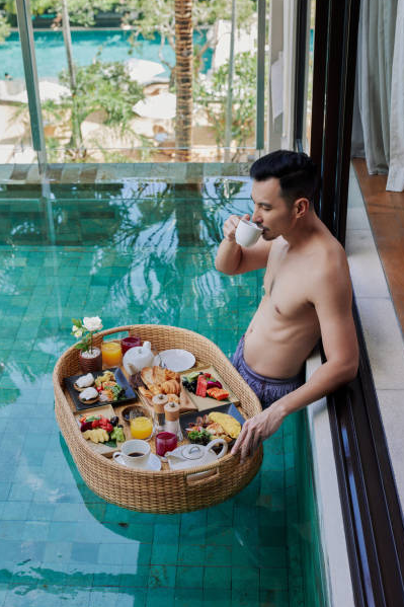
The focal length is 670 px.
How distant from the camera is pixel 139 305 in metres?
4.27

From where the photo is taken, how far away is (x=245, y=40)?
6521 mm

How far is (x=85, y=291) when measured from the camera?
4.42 metres

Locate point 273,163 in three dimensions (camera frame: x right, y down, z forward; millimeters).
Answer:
(245, -477, 2286)

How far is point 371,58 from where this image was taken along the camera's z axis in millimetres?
4434

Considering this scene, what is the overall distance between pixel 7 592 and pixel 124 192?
404cm

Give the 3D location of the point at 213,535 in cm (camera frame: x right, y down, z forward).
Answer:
(4, 87, 252)

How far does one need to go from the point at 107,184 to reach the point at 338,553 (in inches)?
186

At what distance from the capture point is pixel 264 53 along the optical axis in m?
5.97

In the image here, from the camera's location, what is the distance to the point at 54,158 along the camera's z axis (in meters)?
6.45

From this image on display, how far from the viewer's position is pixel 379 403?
7.39 feet

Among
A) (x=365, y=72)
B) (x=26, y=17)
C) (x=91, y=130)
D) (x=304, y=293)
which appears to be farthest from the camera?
(x=91, y=130)

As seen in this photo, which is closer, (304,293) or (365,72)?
(304,293)

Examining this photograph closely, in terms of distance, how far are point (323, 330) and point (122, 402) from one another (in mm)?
1038

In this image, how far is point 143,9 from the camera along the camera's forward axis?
24.9ft

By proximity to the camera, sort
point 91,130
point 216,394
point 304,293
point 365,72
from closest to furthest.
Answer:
1. point 304,293
2. point 216,394
3. point 365,72
4. point 91,130

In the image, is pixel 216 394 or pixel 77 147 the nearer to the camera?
pixel 216 394

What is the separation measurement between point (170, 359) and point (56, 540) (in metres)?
0.97

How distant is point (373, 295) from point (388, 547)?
148 centimetres

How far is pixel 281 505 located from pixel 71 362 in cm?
120

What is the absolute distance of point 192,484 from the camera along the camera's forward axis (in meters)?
2.43

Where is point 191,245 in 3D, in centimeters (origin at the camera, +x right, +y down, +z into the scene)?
(-8, -43, 502)

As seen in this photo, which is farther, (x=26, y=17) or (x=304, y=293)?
(x=26, y=17)
